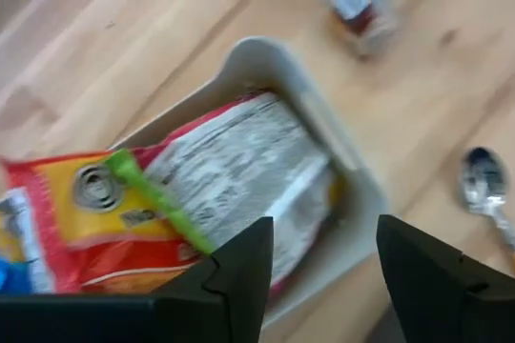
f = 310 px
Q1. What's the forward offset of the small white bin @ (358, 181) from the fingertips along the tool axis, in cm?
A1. 8.0 cm

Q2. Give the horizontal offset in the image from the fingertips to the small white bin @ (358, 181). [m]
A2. Right 0.026 m

